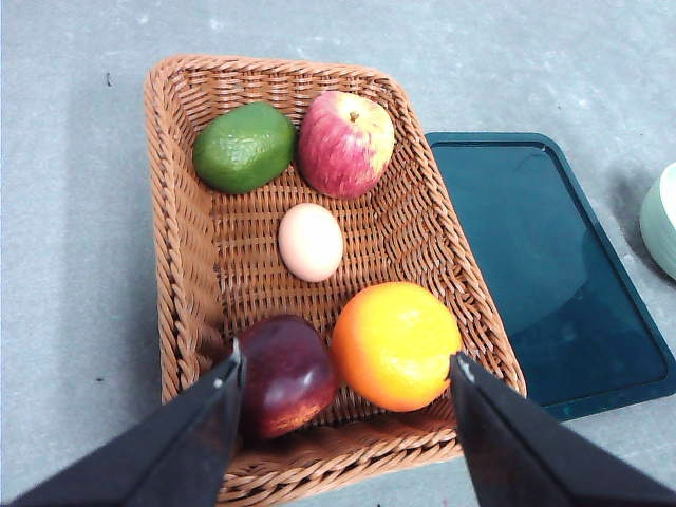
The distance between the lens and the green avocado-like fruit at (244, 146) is 32 centimetres.
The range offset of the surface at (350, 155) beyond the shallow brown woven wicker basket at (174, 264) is 7 centimetres.
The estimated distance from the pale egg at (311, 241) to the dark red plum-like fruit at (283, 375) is 10 centimetres.
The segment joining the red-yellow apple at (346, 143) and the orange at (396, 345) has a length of 14 centimetres.
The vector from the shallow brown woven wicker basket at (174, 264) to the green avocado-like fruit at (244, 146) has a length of 10 centimetres.
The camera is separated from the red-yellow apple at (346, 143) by 33 centimetres.
